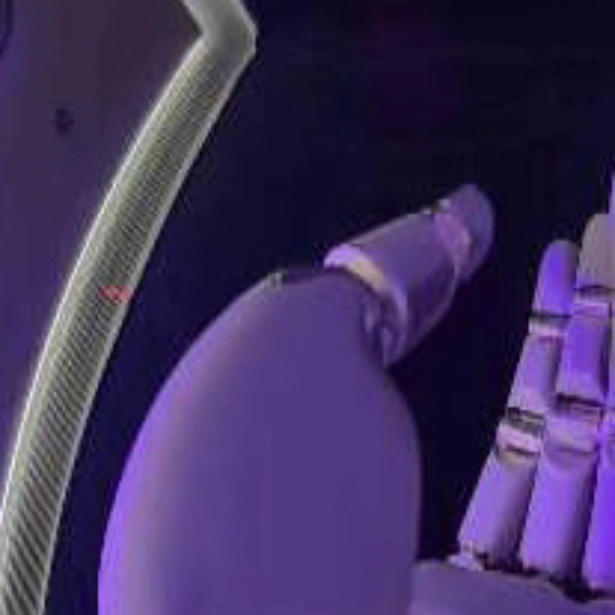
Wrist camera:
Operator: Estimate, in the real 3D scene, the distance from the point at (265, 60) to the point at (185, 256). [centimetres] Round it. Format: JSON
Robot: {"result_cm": 68}
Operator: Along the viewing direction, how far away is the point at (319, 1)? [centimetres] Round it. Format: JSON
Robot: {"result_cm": 136}
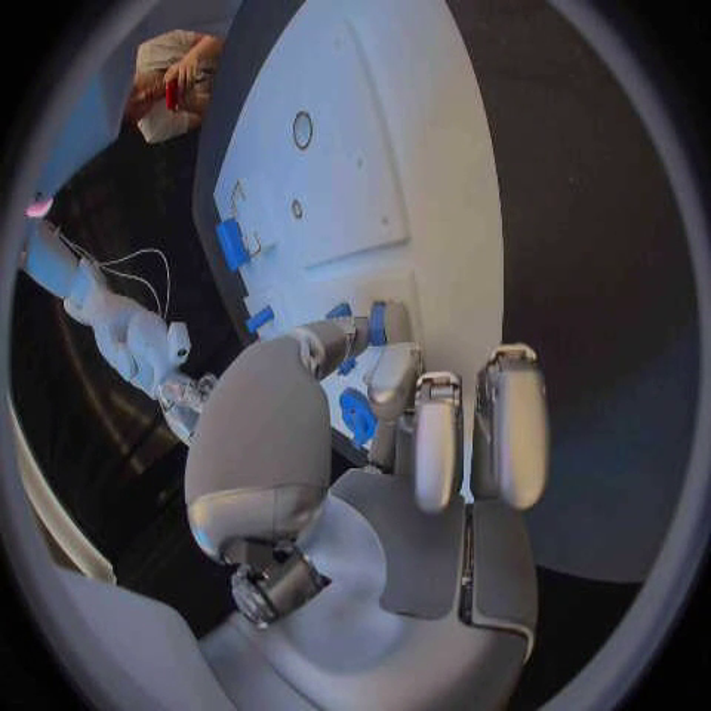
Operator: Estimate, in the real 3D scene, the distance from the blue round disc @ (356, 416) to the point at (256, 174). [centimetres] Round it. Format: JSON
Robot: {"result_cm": 24}
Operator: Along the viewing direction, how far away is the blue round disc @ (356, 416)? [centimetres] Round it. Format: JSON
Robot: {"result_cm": 23}
